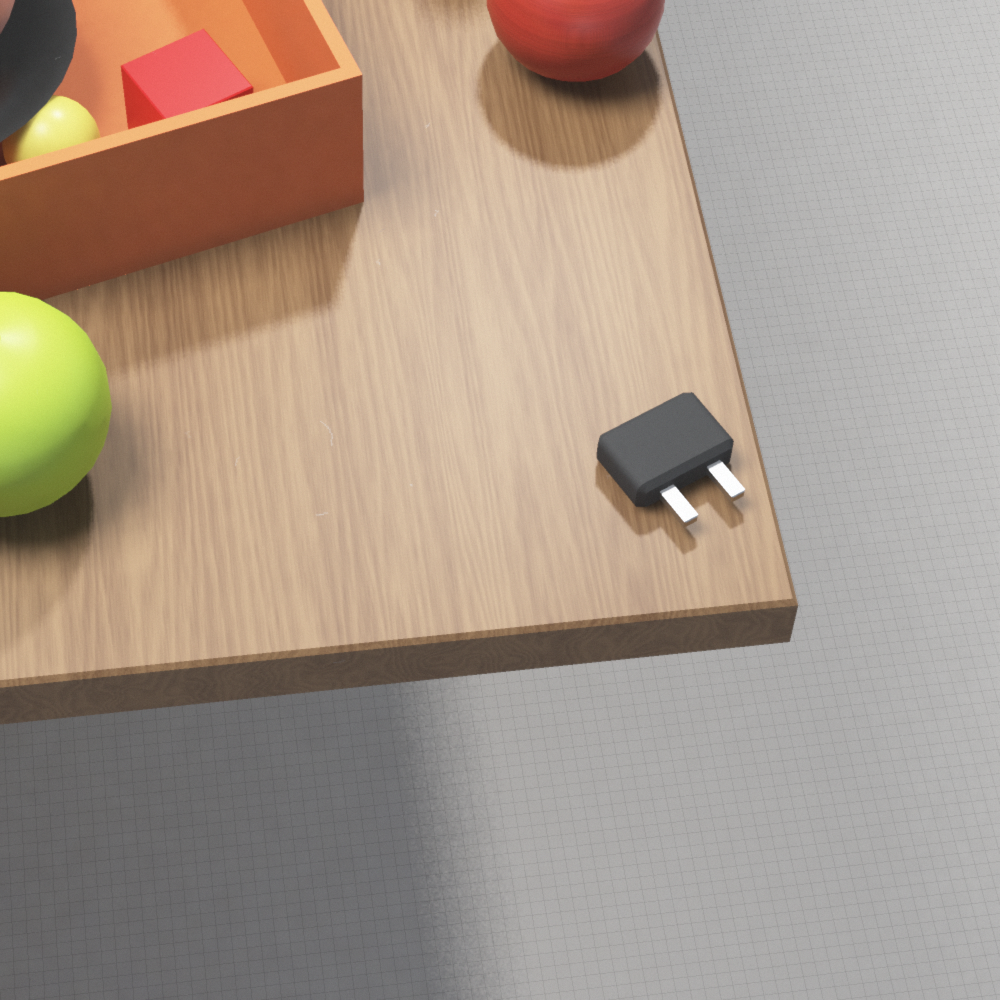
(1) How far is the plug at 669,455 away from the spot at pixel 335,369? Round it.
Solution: 14 cm
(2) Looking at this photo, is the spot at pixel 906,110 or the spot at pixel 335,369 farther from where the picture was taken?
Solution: The spot at pixel 906,110
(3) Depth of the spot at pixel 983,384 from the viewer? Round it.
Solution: 218 cm
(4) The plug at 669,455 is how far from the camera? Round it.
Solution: 102 cm
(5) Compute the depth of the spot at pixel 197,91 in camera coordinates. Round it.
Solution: 108 cm
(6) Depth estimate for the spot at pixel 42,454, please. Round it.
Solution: 96 cm
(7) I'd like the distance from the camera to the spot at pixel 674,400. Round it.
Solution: 103 cm
